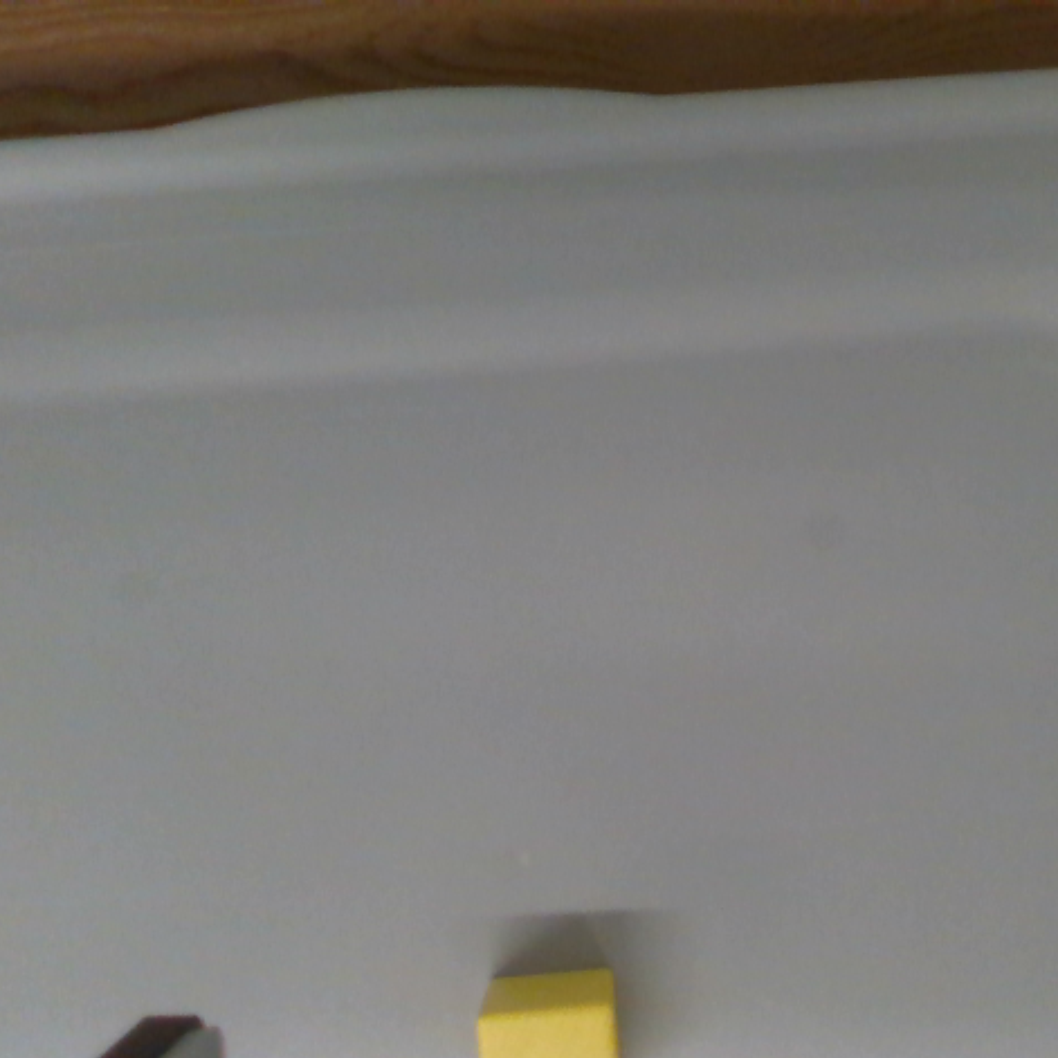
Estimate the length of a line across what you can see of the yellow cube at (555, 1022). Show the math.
Real size ≈ 4.5 cm
Opposite edges: (477, 1022), (616, 1022)
Size in the image = 616 − 477 = 139 px
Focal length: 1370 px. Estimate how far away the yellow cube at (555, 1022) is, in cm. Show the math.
Depth = focal length × real size / size in the image = 1370 × 4.5 / 139 = 44.4 cm
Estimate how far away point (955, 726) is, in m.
0.501
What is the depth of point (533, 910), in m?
0.493
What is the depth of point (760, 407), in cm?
50.2
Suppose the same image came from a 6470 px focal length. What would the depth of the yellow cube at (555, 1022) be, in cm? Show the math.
Depth = focal length × real size / size in the image = 6470 × 4.5 / 139 = 209.5 cm
